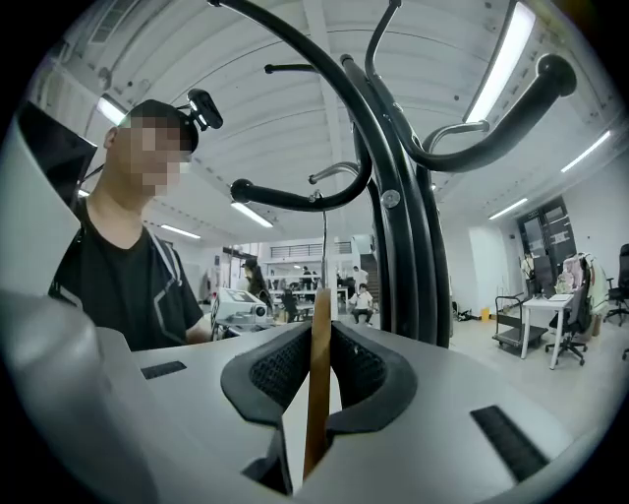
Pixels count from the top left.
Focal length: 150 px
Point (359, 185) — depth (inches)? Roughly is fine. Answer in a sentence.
Seen from the camera, point (359, 185) lies at a depth of 5 inches.
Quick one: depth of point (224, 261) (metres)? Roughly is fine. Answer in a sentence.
In this image, the depth of point (224, 261) is roughly 3.98 metres.
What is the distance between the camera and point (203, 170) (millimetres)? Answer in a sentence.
The distance from the camera to point (203, 170) is 1757 millimetres.
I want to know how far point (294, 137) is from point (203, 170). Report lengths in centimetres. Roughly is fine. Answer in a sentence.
The segment joining point (294, 137) and point (203, 170) has a length of 149 centimetres.
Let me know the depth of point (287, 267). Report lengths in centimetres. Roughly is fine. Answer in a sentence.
The camera is separated from point (287, 267) by 416 centimetres.
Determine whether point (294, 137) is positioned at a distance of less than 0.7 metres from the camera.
No.
